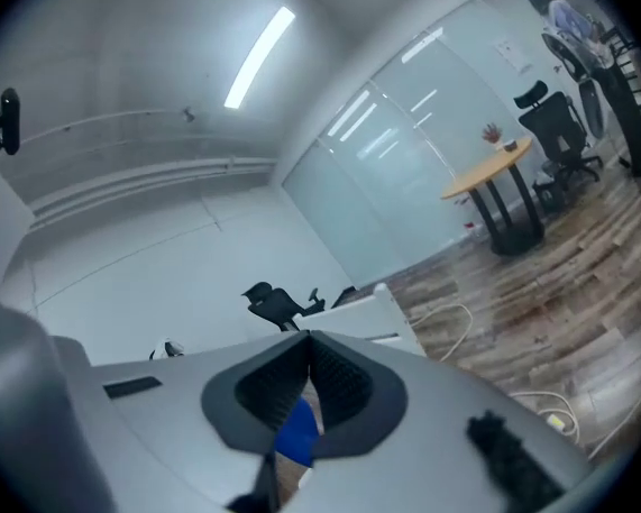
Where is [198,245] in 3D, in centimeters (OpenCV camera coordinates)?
(-154.5, -12.9, 185.2)

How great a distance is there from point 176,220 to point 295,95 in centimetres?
264.8

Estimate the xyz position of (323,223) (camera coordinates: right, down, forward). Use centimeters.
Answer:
(6.1, -56.8, 291.9)

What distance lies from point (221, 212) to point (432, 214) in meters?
2.97

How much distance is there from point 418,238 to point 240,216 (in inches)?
104.55

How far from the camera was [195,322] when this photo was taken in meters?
1.49

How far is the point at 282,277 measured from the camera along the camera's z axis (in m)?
2.43

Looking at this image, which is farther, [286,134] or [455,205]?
[286,134]

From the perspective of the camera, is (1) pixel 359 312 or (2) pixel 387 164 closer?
(1) pixel 359 312

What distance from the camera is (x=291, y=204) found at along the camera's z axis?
10.058 ft

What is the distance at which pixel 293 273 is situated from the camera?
2.60 metres

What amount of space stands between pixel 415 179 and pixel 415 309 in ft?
5.19

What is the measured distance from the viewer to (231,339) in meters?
1.66

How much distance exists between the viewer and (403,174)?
1.96 meters

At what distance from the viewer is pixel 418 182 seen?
1905 millimetres

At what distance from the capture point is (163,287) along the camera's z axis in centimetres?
139.8

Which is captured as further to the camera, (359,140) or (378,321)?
(359,140)

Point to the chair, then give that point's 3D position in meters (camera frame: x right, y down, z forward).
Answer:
(273, 305), at (-0.460, 0.490, 1.605)
